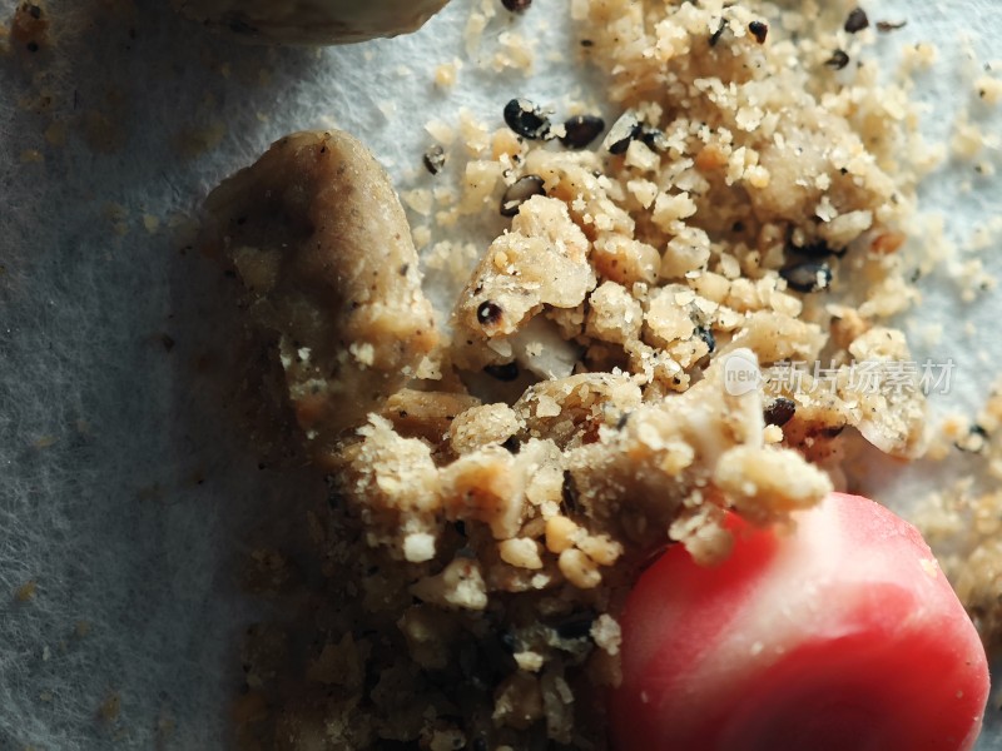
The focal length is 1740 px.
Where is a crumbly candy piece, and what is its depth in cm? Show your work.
Location: (328, 277)
Edges: (288, 137), (363, 419)
Size in the image = √((363 - 288)² + (419 - 137)²) = 292 px
Physical size ≈ 1.9 cm
Distance = focal length · physical size / size in the image = 1740 · 1.9 / 292 = 11.3 cm
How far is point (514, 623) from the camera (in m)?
0.11
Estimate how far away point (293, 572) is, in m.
0.12
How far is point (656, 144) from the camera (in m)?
0.12
